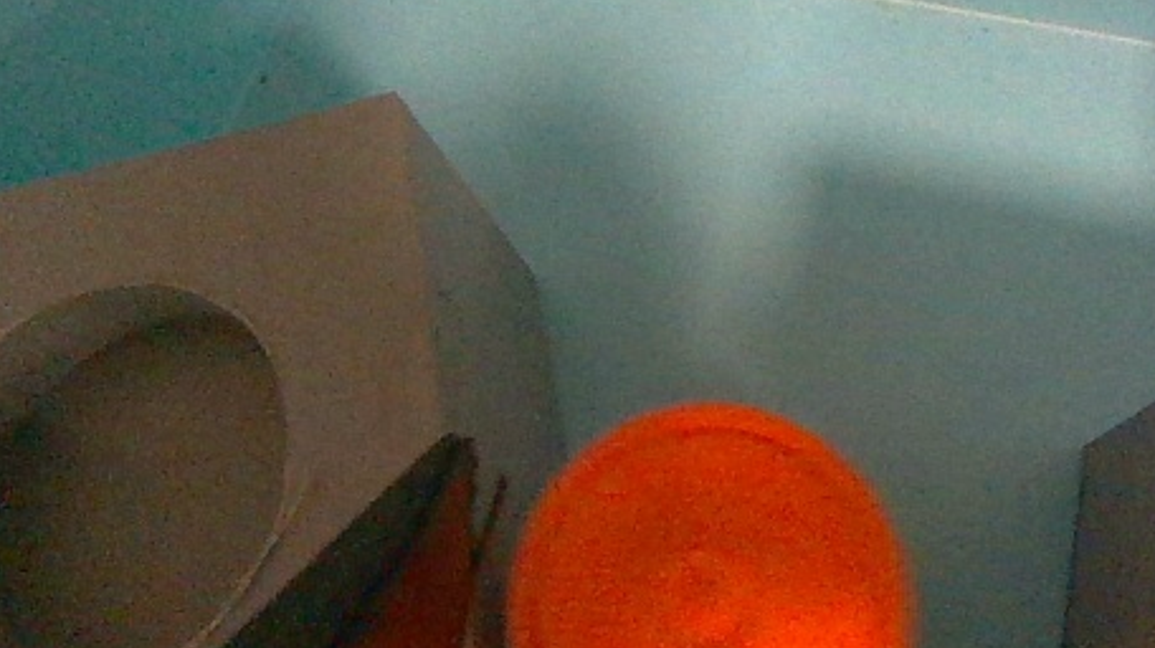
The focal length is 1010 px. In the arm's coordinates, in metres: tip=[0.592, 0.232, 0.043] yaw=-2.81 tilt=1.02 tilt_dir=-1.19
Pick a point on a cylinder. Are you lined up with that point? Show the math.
Cylinder: at (707, 596)
Where the gripper would land, going straight down: (780, 485)
Offset right in the image ≈ -0.008 m
Offset up in the image ≈ -0.012 m
Image right, in the arm's axes = (cos(yaw), sin(yaw)) = (cos(-2.81), sin(-2.81)) = (-0.946, -0.326)
Image up, in the arm's axes = (-sin(yaw), cos(yaw)) = (0.326, -0.946)
Move = offset right × image right + offset up × image up = -0.008 × (-0.946, -0.326) + (-0.012) × (0.326, -0.946) = (0.004, 0.014) m
New position = tip + move = (0.592, 0.232) + (0.004, 0.014) = (0.596, 0.246) m
Distance to move = √(0.004² + 0.014²) = 0.015 m
Lined up (within 0.02 m)? 0.015 < 0.02, so yes
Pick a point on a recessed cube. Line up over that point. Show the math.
Recessed cube: at (148, 411)
Where the gripper would land, going straight down: (780, 485)
Offset right in the image ≈ -0.087 m
Offset up in the image ≈ 0.013 m
Image right, in the arm's axes = (cos(yaw), sin(yaw)) = (cos(-2.81), sin(-2.81)) = (-0.946, -0.326)
Image up, in the arm's axes = (-sin(yaw), cos(yaw)) = (0.326, -0.946)
Move = offset right × image right + offset up × image up = -0.087 × (-0.946, -0.326) + 0.013 × (0.326, -0.946) = (0.087, 0.016) m
New position = tip + move = (0.592, 0.232) + (0.087, 0.016) = (0.679, 0.248) m
Distance to move = √(0.087² + 0.016²) = 0.088 m
Lined up already (within 0.02 m)? 0.088 ≥ 0.02, so no
